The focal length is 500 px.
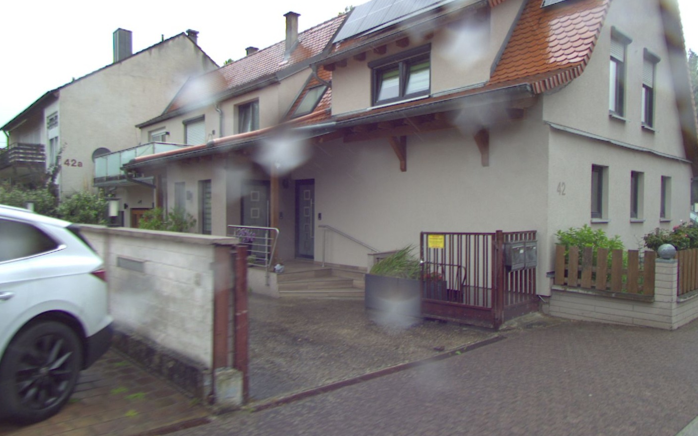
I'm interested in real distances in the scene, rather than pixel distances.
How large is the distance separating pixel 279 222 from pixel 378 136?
12.6 feet

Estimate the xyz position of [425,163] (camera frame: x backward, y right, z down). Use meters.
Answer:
(-9.49, 1.45, -0.99)

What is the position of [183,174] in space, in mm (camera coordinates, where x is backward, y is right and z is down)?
(-12952, -4337, -1111)

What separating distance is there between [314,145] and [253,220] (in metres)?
2.30

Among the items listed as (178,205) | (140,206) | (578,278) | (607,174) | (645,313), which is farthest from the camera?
(140,206)

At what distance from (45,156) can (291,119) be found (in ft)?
52.1

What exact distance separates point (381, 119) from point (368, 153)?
1.51 metres

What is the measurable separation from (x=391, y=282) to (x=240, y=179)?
4882 mm

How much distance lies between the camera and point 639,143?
1070 centimetres

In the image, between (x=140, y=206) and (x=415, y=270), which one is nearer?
(x=415, y=270)

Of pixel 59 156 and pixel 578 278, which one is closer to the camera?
pixel 578 278

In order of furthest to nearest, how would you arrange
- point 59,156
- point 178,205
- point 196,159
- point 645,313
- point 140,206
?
1. point 59,156
2. point 140,206
3. point 178,205
4. point 196,159
5. point 645,313

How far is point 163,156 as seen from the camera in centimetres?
1303

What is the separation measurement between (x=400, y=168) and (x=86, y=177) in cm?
1804

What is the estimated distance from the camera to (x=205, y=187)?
12451 mm

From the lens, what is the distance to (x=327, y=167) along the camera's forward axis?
11606 millimetres

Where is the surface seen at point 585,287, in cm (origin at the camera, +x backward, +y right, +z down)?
(-742, 347, 99)

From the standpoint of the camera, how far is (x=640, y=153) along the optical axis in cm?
1049

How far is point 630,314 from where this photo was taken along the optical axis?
706 centimetres

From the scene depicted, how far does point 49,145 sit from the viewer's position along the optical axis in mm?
23507

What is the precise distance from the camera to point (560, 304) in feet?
25.3

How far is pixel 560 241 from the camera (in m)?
7.87

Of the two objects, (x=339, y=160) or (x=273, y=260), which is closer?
(x=339, y=160)
